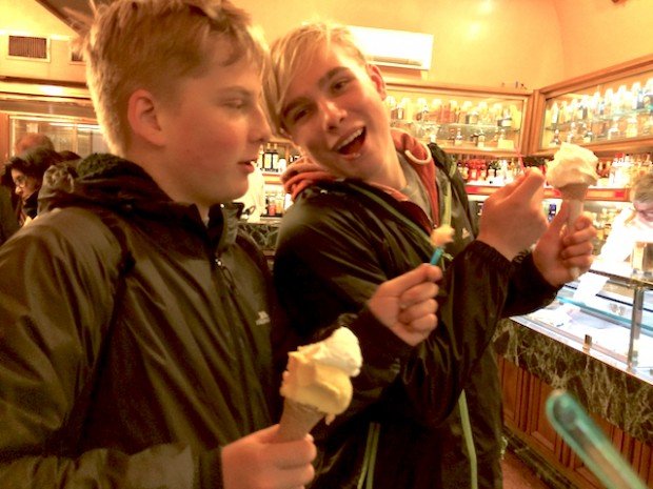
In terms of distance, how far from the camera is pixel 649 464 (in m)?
2.34

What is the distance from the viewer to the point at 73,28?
1.17 meters

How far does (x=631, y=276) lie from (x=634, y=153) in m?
2.97

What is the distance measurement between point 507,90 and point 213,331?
6.02 meters

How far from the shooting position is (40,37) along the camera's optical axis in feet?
20.9

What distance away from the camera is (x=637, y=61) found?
4473 millimetres

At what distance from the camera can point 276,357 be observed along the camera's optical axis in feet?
3.77

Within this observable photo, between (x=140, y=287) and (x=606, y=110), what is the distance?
520 cm

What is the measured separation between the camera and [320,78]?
4.30 feet

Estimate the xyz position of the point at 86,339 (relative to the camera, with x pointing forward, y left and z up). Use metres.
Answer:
(0.77, 0.36, -0.14)

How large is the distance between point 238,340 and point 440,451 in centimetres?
56

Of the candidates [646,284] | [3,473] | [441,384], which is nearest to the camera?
[3,473]

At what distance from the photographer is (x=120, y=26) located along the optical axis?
3.34 feet

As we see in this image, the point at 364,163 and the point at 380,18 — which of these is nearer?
the point at 364,163

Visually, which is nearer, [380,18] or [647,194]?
[647,194]

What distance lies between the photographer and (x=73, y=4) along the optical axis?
490 centimetres

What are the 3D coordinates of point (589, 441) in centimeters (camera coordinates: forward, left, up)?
(75, -39, -29)

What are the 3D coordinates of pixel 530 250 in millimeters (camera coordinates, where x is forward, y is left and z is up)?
(1521, -608, -19)

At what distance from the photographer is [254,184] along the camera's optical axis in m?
4.93

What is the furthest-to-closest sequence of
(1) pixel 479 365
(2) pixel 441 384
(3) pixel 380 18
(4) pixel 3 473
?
(3) pixel 380 18 → (1) pixel 479 365 → (2) pixel 441 384 → (4) pixel 3 473

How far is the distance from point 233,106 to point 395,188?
0.56 m

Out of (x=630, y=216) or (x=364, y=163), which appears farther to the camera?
(x=630, y=216)

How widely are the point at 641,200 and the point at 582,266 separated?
2.07m
